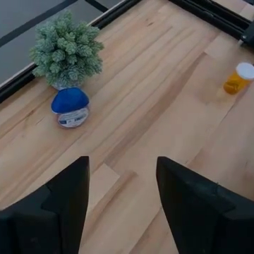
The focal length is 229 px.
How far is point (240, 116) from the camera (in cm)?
53.0
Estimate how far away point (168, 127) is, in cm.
50.1
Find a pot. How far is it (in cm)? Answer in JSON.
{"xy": [66, 85], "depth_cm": 45.2}
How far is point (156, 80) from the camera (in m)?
0.56
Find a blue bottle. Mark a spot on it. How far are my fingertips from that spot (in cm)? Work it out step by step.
Where the fingertips would meet: at (125, 169), depth ≈ 11.0 cm
Blue bottle: at (69, 106), depth ≈ 40.8 cm
Ahead = object depth - fingertip depth = 40.8 - 11.0 = 29.8 cm
Right of the fingertips ≈ -7.3 cm
Down from the fingertips ≈ -6.0 cm
Total distance = √(ahead² + right² + down²) = √(29.8² + (-7.3)² + (-6.0)²) = 31.3 cm
